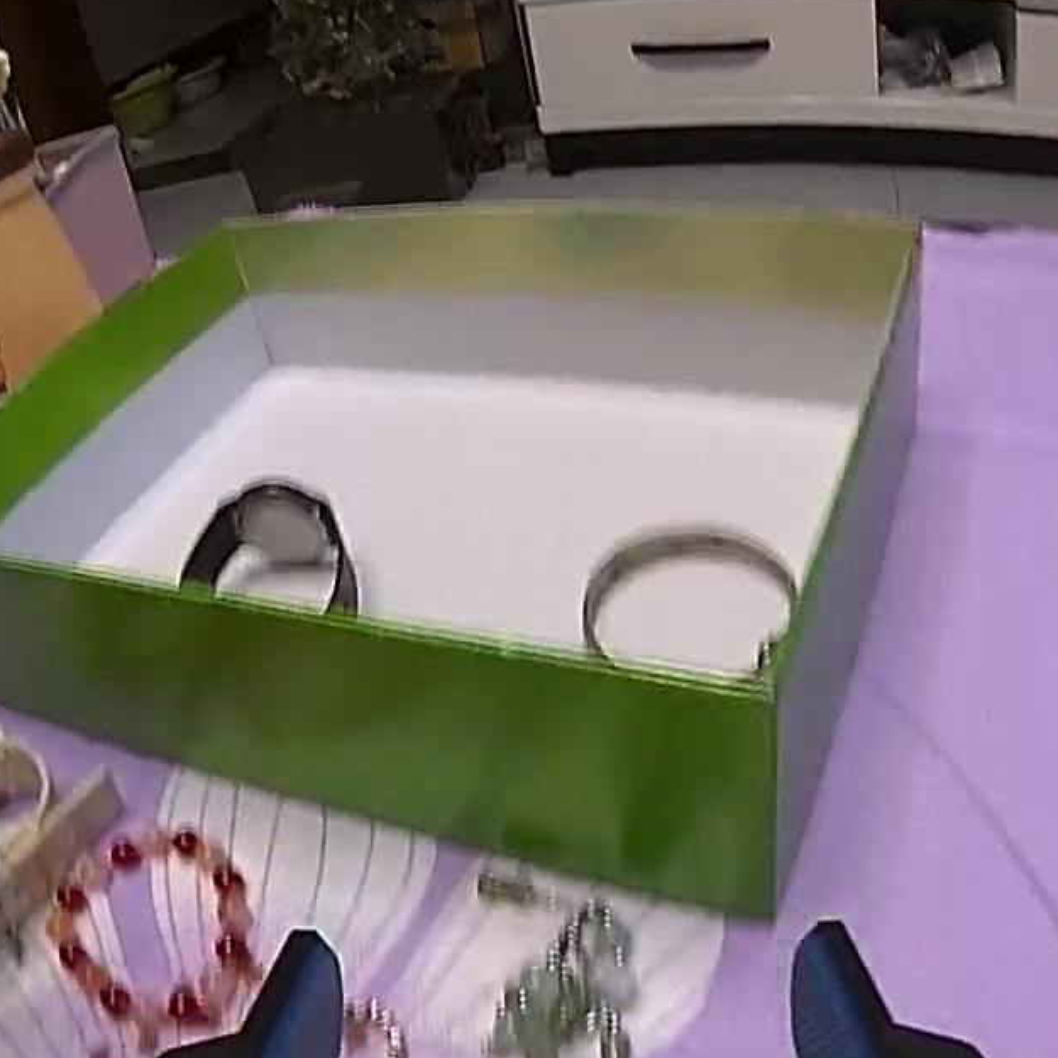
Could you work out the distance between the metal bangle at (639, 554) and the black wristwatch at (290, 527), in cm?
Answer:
11.1 centimetres
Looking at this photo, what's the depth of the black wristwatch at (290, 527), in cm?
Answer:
31.9 centimetres
